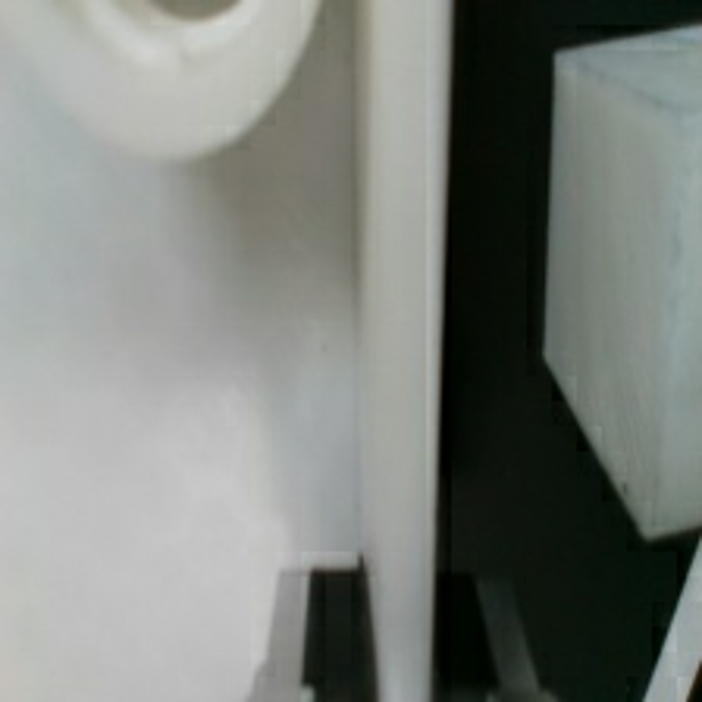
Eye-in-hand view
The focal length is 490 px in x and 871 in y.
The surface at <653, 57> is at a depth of 7.3cm.
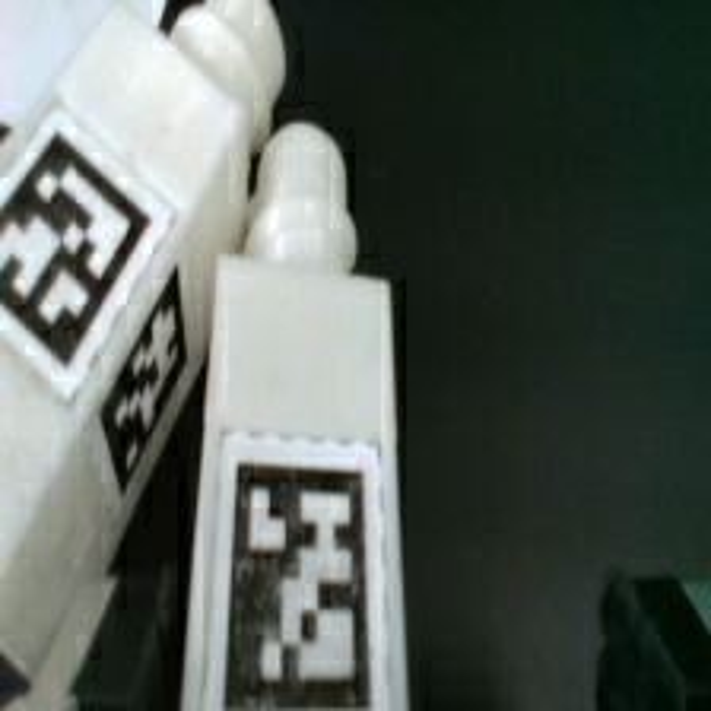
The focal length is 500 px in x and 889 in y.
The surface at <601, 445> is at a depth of 12.7cm.
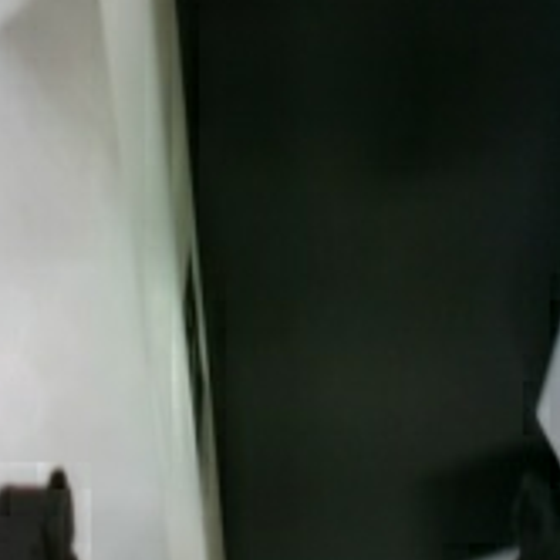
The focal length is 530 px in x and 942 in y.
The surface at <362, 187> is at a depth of 11.4cm.
